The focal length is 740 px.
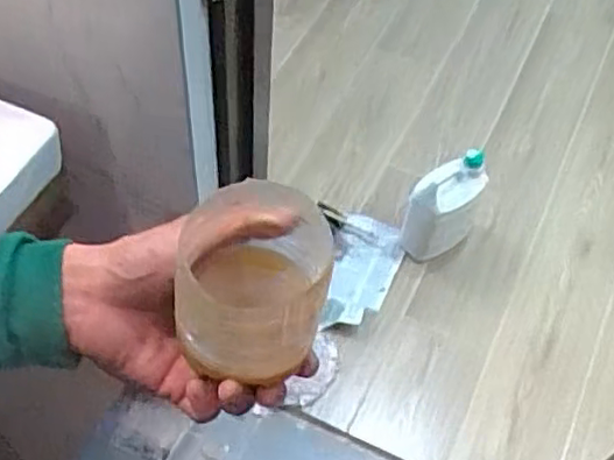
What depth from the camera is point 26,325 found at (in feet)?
1.270

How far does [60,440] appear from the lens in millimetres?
1536

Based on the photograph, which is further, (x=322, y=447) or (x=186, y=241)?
(x=322, y=447)

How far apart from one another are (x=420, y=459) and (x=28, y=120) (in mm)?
1098

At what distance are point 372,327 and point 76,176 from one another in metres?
0.870

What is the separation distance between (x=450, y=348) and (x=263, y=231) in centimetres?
138.7

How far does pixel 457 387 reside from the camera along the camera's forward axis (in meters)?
1.658

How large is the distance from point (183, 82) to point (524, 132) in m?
1.900

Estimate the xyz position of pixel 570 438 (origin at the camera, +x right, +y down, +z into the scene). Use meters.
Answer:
(0.573, 0.456, 1.638)

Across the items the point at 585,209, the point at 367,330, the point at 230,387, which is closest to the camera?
the point at 230,387

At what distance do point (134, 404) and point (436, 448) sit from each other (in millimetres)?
653

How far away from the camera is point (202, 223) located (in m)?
0.395

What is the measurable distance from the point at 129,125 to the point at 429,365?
0.970 meters

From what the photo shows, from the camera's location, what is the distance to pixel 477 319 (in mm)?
1820

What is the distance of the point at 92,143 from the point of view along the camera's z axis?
1.053m

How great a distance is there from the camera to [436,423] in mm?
1613

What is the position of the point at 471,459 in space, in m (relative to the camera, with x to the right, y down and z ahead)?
(0.346, 0.484, 1.565)

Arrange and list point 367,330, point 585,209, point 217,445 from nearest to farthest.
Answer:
point 217,445 → point 367,330 → point 585,209

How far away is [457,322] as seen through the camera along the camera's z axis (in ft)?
5.870

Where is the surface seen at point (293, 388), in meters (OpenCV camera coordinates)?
(-0.030, 0.346, 1.601)

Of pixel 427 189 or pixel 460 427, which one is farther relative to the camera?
pixel 427 189

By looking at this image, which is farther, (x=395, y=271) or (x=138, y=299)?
(x=395, y=271)

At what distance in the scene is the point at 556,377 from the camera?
1.775 meters
